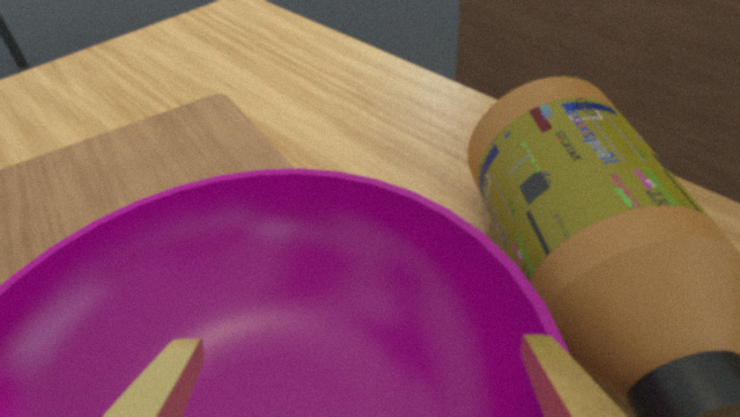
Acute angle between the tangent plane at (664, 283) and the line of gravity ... 53°
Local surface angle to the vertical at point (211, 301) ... 52°
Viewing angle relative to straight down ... 47°
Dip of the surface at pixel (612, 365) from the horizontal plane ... 83°
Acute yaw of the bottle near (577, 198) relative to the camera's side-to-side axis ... 83°
